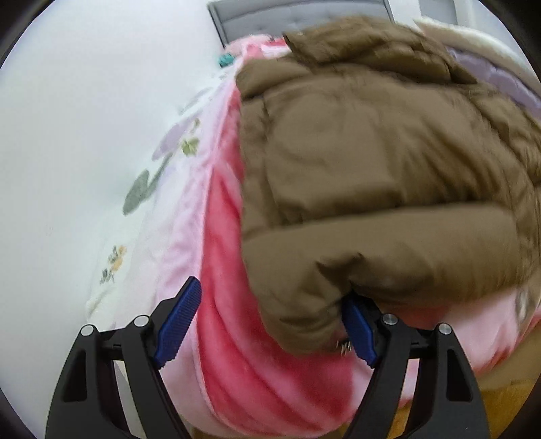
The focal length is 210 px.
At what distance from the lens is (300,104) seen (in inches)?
6.31

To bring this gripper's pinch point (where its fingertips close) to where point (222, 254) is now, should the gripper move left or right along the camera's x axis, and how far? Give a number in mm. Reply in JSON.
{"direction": "left", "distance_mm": 40}

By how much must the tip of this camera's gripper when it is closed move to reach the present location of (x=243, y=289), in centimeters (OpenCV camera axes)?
(-1.9, 1.3, 2.8)

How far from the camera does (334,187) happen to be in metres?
0.104

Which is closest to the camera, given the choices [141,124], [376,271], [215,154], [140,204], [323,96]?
[376,271]

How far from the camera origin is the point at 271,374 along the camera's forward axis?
0.394 ft

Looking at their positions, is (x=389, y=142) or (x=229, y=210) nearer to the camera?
(x=389, y=142)

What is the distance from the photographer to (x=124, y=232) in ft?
1.055

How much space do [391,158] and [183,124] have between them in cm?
62.9

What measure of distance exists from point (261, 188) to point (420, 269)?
11.2cm

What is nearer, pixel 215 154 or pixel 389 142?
pixel 389 142

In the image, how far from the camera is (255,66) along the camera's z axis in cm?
28.9

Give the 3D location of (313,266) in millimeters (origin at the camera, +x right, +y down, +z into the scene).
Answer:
(17, 15, 78)

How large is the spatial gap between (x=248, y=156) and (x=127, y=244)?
26.4 centimetres

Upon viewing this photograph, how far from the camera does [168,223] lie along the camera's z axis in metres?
0.224

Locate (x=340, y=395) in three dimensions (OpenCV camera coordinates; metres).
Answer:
(0.048, 0.113, 0.099)

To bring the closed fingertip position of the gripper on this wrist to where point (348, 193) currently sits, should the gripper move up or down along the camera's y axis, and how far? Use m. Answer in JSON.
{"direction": "up", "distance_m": 0.052}

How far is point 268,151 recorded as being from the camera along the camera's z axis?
0.476ft

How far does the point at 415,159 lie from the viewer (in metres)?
0.094

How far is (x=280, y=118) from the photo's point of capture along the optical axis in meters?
0.160

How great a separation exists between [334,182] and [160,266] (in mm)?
181

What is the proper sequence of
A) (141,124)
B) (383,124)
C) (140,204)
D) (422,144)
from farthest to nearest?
1. (141,124)
2. (140,204)
3. (383,124)
4. (422,144)

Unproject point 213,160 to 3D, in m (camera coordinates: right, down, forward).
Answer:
(-0.072, -0.089, 0.258)

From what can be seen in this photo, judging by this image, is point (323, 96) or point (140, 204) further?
point (140, 204)

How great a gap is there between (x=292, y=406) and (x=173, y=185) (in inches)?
11.34

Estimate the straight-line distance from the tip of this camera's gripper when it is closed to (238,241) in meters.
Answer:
0.063

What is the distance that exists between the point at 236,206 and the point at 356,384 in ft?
0.614
